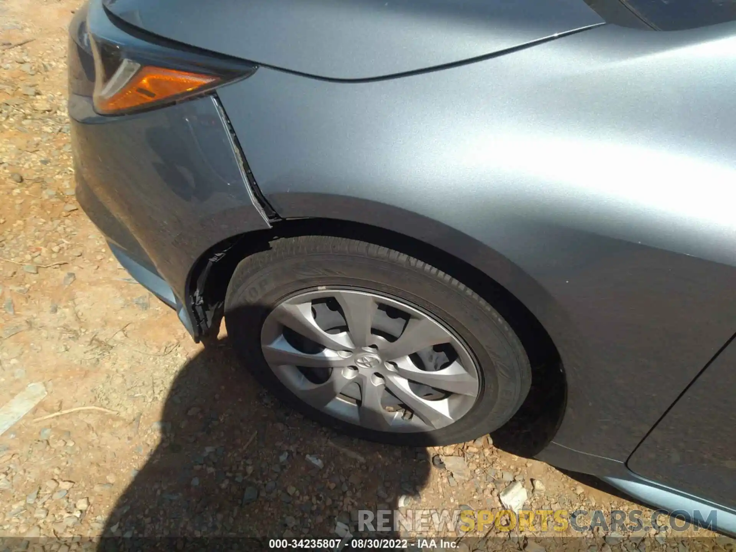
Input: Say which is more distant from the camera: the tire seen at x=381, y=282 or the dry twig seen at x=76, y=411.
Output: dry twig
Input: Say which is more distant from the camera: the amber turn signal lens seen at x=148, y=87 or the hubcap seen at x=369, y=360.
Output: hubcap
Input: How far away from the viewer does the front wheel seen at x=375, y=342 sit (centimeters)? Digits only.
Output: 126.1
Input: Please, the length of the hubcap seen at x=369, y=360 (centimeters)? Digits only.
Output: 44.4
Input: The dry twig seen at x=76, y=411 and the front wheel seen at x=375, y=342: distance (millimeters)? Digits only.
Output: 722
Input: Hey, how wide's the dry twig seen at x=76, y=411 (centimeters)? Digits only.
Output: 1.0
